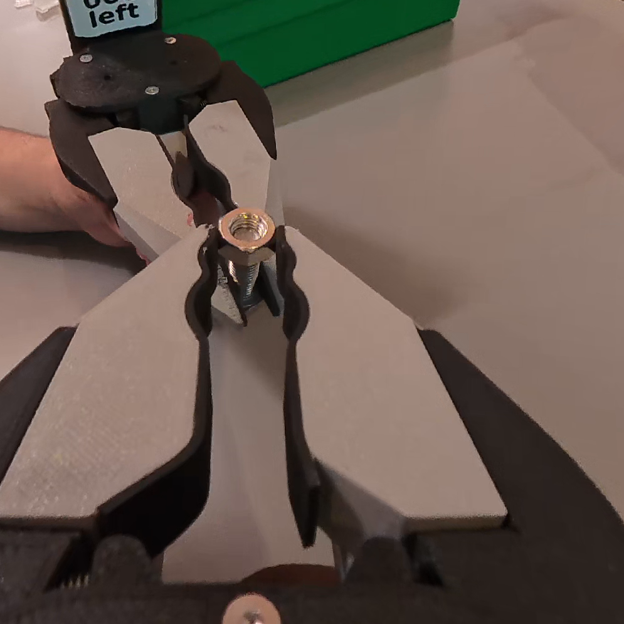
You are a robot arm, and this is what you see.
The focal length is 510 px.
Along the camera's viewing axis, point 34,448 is 69 mm out.
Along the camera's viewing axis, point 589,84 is 386 mm out.
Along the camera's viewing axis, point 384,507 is 68 mm out.
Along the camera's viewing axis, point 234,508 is 231 mm out.
